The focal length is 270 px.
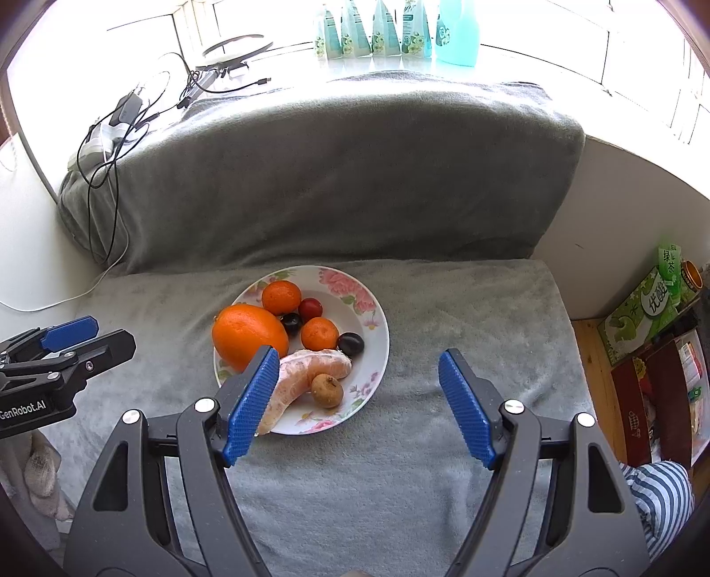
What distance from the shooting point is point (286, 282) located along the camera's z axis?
0.894 ft

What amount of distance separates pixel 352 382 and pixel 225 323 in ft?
0.412

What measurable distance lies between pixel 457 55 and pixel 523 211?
1.169 ft

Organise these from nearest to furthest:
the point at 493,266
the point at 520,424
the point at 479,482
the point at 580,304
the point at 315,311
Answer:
the point at 520,424 < the point at 479,482 < the point at 315,311 < the point at 493,266 < the point at 580,304

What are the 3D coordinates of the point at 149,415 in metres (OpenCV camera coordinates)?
(-0.253, 0.165, 0.231)

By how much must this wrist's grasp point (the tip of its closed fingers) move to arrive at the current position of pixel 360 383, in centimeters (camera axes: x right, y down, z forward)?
(0.3, 5.4, 10.0)

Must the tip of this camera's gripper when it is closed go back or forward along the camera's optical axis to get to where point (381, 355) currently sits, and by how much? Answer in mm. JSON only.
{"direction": "forward", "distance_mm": 106}

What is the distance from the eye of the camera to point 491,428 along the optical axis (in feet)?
0.208

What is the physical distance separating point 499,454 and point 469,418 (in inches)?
0.82

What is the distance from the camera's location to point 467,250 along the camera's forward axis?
13.00 inches

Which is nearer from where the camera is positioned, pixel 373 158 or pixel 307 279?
pixel 373 158

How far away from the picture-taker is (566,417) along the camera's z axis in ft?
0.622

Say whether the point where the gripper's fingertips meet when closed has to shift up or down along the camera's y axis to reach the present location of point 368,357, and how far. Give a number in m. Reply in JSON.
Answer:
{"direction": "down", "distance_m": 0.035}

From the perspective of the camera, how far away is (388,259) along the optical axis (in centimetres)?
33.5

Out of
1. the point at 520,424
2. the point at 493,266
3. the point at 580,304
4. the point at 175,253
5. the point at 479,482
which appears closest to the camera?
the point at 520,424

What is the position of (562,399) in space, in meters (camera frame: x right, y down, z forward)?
(0.213, 0.124, 0.203)

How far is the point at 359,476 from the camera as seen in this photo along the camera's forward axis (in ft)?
0.641

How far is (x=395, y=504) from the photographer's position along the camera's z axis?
0.175 meters

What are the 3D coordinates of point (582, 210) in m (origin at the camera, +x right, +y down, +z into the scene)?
(0.316, -0.097, 0.275)

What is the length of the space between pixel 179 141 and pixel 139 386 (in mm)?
306

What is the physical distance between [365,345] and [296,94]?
10.22 inches

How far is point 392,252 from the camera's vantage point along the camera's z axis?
0.338 meters

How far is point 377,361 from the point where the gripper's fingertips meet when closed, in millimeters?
113

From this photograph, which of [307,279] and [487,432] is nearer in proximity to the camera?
[487,432]

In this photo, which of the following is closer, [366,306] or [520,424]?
[520,424]

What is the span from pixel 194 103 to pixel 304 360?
0.338m

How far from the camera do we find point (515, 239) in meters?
0.303
